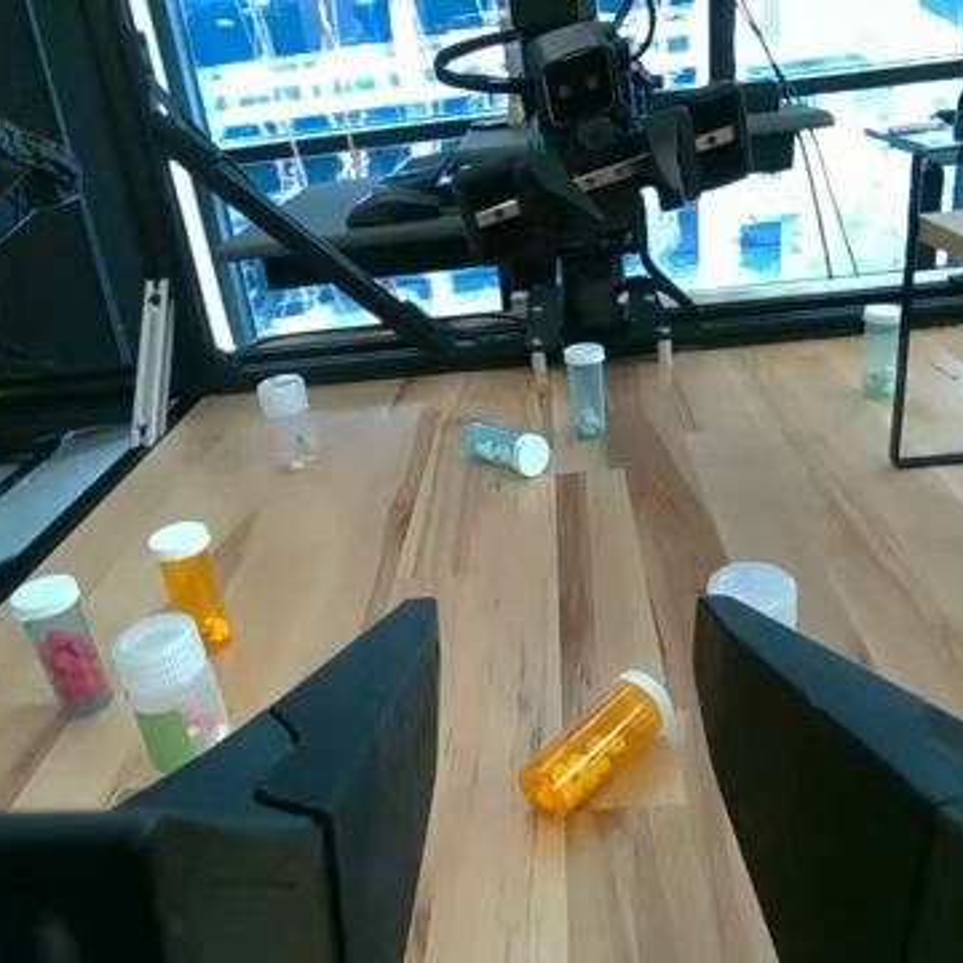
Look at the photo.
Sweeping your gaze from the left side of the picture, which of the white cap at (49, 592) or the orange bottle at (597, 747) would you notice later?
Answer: the orange bottle
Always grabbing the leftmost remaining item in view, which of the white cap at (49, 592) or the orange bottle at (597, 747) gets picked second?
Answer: the orange bottle
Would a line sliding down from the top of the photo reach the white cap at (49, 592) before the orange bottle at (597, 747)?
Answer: yes
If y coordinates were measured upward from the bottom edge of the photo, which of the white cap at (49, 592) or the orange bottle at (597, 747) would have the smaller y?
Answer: the orange bottle
